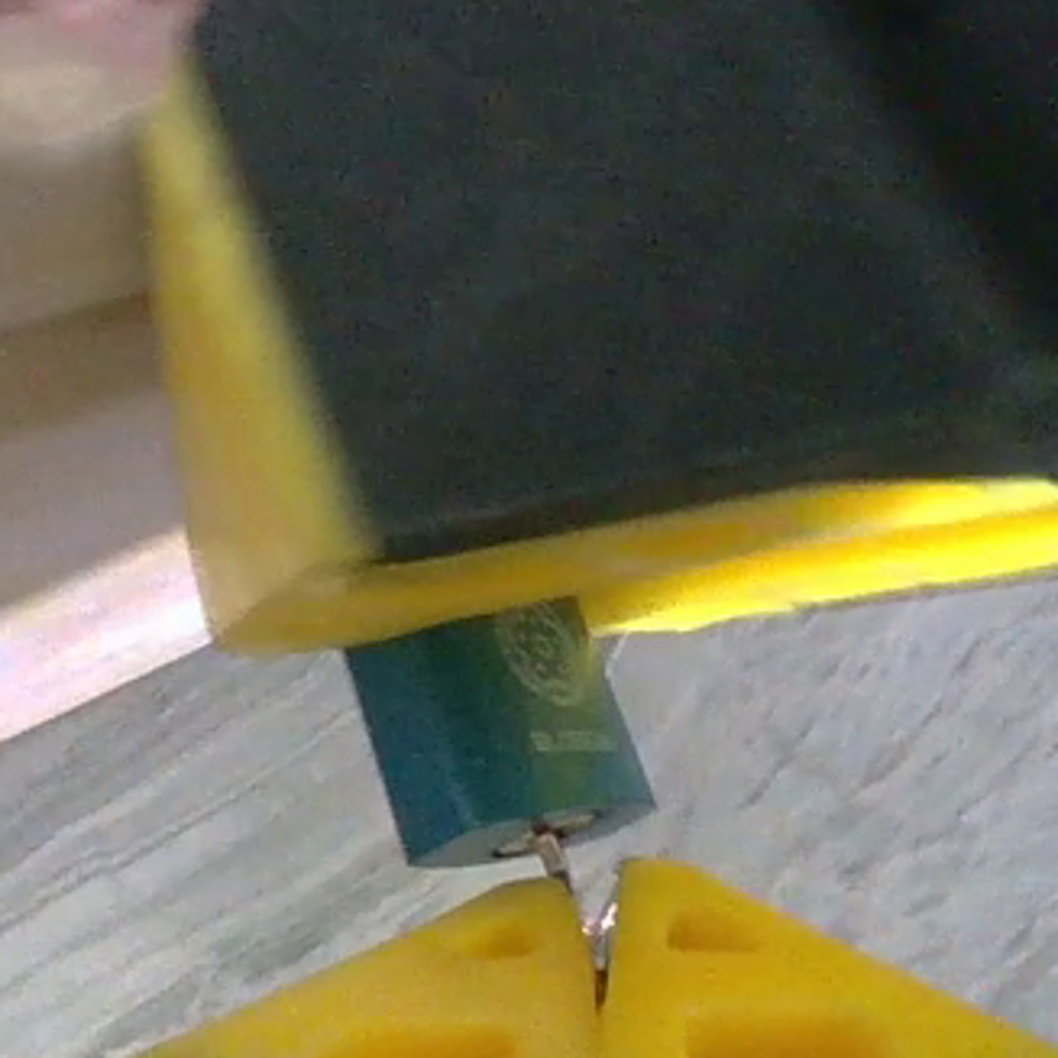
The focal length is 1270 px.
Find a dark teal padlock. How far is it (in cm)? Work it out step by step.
Pixel: (496, 729)
Opposite edges: (379, 770), (612, 701)
Size in the image = √((612 − 379)² + (770 − 701)²) = 243 px
Physical size ≈ 1.6 cm
Distance from the camera = focal length × physical size / size in the image = 1270 × 1.6 / 243 = 8.4 cm
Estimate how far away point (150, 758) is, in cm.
14.3
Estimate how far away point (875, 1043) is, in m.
0.07
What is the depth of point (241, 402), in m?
0.07
